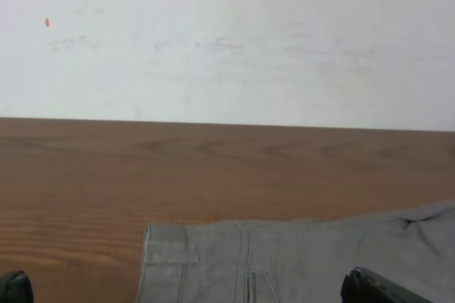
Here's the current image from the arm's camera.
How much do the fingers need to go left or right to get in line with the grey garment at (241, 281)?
4.9 centimetres right, approximately.
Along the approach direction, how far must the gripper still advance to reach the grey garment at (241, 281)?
It's 15.7 centimetres.
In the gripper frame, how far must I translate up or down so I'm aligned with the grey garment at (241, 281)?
Shift 15.4 centimetres down.
